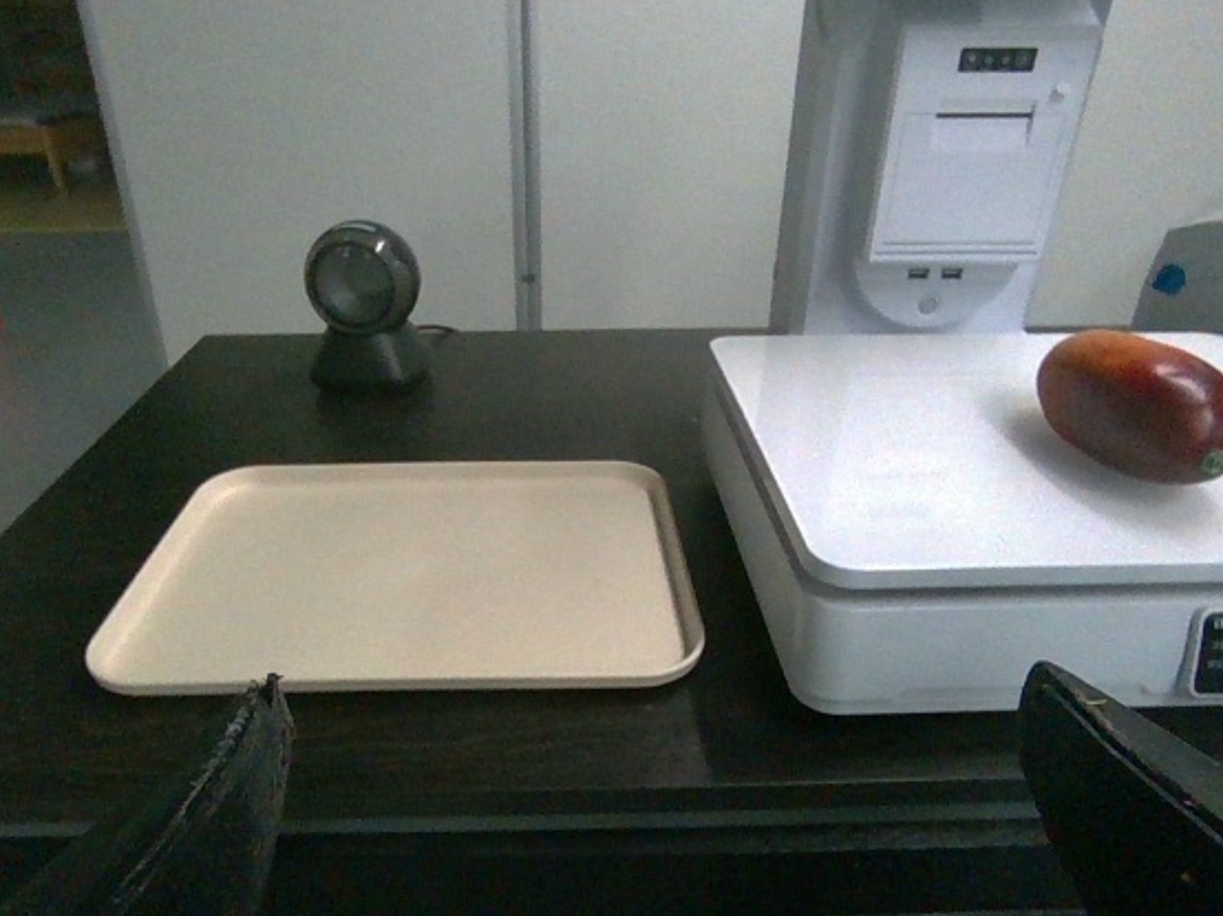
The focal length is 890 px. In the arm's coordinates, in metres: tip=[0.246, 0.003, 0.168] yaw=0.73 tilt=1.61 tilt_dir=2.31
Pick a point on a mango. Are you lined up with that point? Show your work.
Mango: at (1144, 409)
Spot straight below the gripper: below the picture
Error right in the picture ≈ 0.241 m
Error up in the picture ≈ 0.283 m
Picture right, in the arm's axes = (cos(yaw), sin(yaw)) = (cos(0.73), sin(0.73)) = (0.745, 0.667)
Picture up, in the arm's axes = (-sin(yaw), cos(yaw)) = (-0.667, 0.745)
Move = error right × picture right + error up × picture up = 0.241 × (0.745, 0.667) + 0.283 × (-0.667, 0.745) = (-0.009, 0.372) m
Goal = tip + move = (0.246, 0.003) + (-0.009, 0.372) = (0.237, 0.375) m
Distance to move = √((-0.009)² + 0.372²) = 0.372 m
Lined up (within 0.02 m)? 0.372 ≥ 0.02, so no
